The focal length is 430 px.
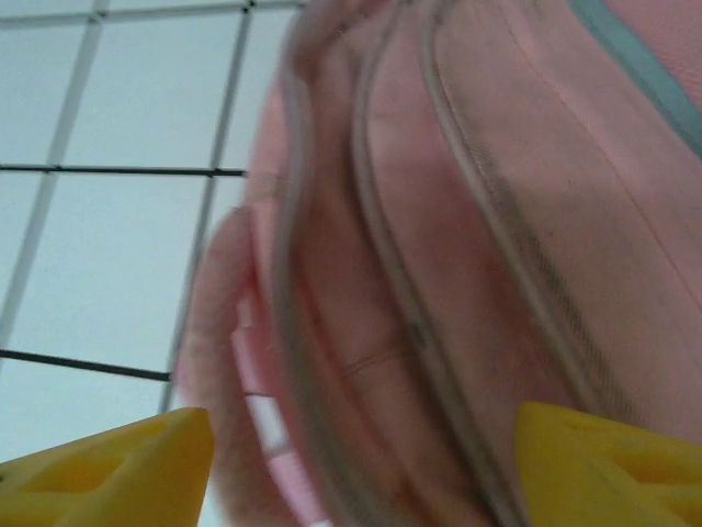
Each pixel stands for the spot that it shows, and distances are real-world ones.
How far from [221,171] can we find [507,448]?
6.94 inches

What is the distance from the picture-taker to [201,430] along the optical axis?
0.294 ft

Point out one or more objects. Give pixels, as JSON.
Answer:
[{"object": "backpack", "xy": [439, 275]}]

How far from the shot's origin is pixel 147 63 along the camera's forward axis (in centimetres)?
24.3

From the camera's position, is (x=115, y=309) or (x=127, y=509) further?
(x=115, y=309)

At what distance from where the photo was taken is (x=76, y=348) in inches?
8.12

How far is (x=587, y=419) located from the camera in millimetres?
80

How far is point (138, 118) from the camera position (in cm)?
23.4

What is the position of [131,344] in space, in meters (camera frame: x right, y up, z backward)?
(-0.103, -0.035, -0.201)

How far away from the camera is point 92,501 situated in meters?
0.06

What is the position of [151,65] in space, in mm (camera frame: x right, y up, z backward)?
(-112, 114, -242)

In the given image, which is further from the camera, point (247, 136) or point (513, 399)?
point (247, 136)

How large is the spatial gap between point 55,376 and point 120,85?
0.524 feet

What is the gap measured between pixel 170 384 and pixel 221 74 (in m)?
0.16

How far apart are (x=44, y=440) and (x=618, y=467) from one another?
0.757 feet

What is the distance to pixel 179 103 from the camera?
23.1 cm

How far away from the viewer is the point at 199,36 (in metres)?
0.24
